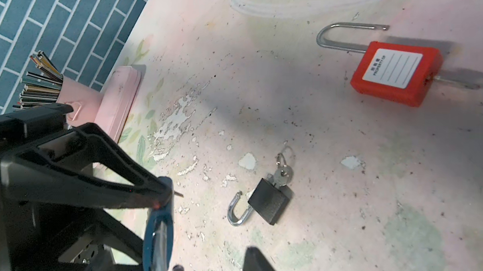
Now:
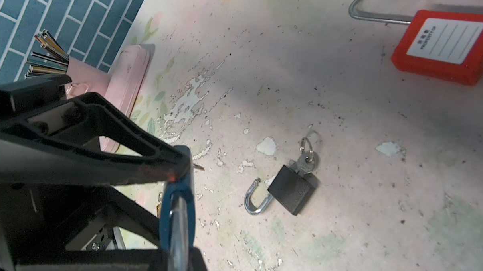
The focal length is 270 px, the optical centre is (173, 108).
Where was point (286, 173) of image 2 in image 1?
[264, 186]
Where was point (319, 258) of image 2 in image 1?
[293, 264]
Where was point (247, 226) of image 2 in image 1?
[230, 236]
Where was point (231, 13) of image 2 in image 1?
[216, 38]
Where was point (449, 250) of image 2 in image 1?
[401, 252]
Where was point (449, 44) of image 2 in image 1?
[395, 71]
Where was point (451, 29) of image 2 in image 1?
[397, 58]
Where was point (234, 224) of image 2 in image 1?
[218, 235]
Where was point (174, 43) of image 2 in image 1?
[164, 64]
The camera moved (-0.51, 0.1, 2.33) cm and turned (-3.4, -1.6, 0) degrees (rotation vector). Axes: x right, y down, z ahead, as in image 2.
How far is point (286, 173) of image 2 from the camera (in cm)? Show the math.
Same point in image 1: (264, 186)
Lens distortion: small, but non-square pixels can throw off triangulation
Estimated depth ≈ 24.4 cm
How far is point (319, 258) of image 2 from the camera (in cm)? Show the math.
Same point in image 1: (293, 264)
Lens distortion: small, but non-square pixels can throw off triangulation
Estimated depth ≈ 21.5 cm
